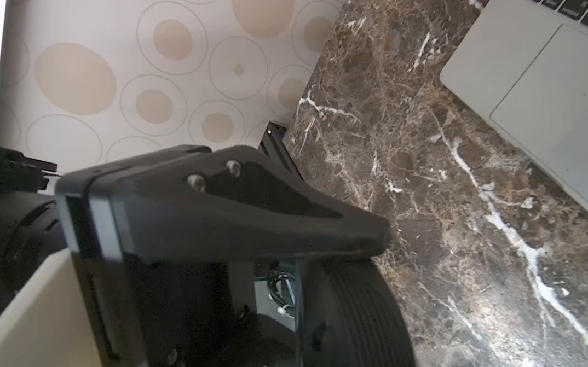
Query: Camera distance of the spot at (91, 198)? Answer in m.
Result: 0.118 metres
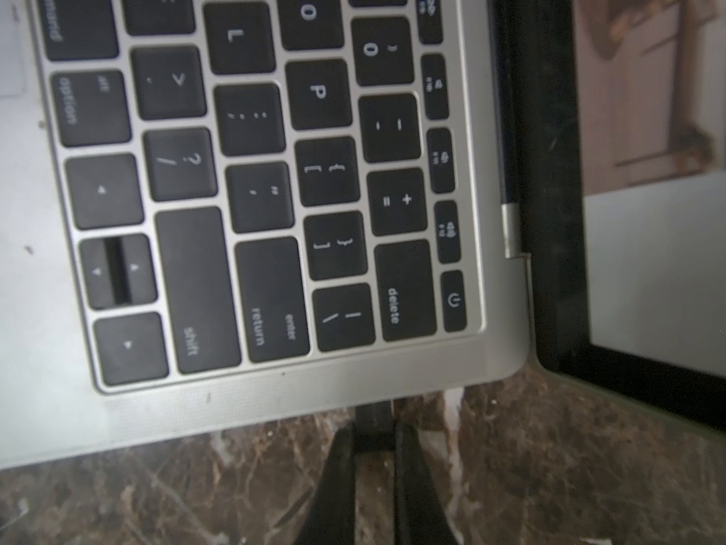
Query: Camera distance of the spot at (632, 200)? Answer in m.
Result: 0.062 metres
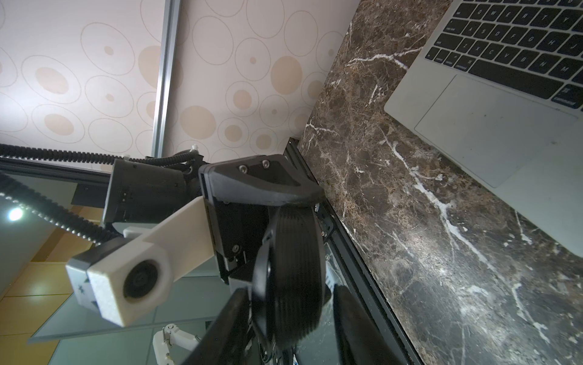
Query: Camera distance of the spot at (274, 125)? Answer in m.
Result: 0.721 metres
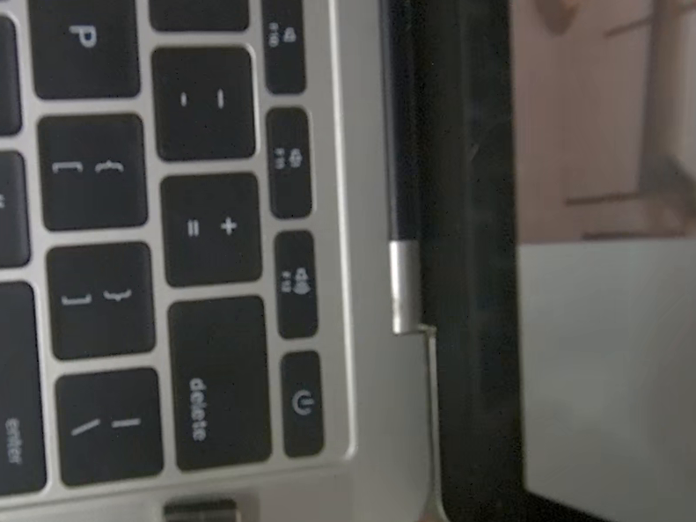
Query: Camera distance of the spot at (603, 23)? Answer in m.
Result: 0.086 metres
